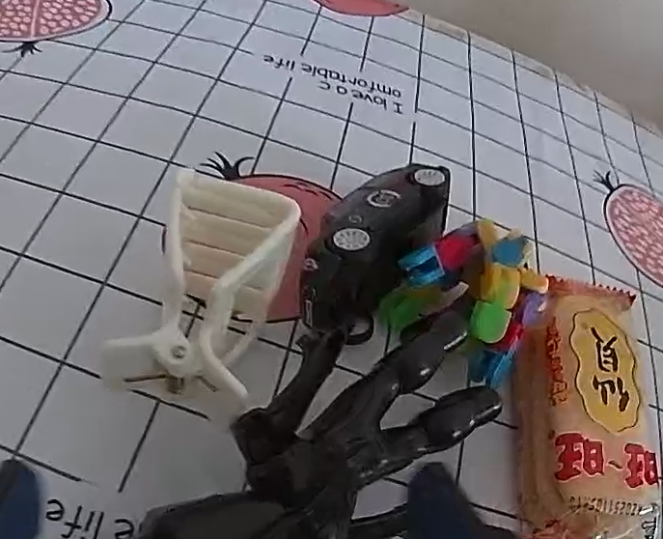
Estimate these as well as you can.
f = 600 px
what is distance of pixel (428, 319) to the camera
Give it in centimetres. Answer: About 16.4 centimetres
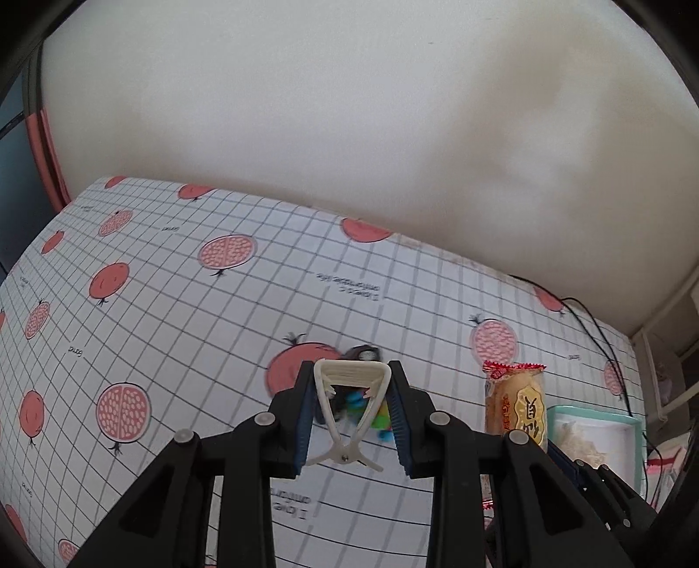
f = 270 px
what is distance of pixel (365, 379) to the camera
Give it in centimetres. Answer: About 10.9 centimetres
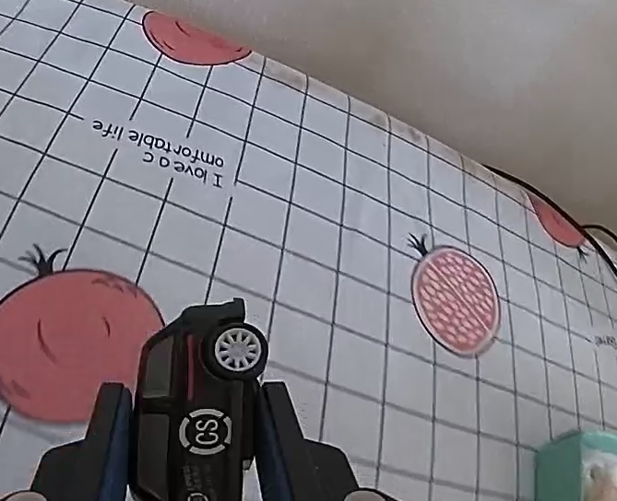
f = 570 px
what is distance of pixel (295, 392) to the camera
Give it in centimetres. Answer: About 22.7 centimetres
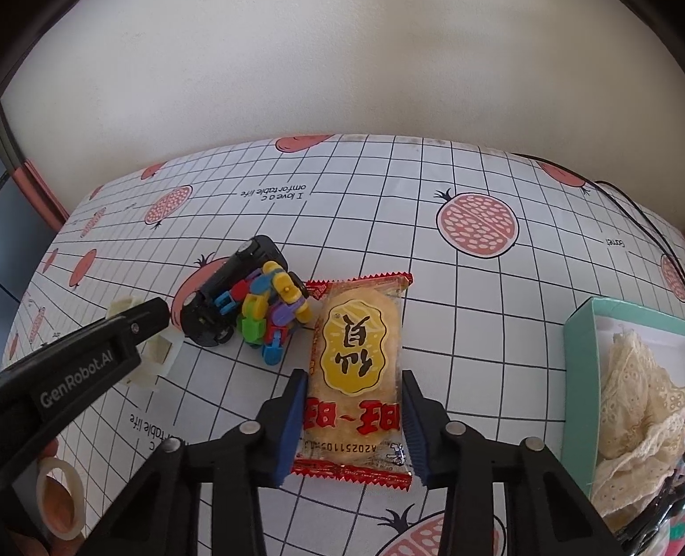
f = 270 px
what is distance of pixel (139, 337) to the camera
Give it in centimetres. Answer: About 10.2 centimetres
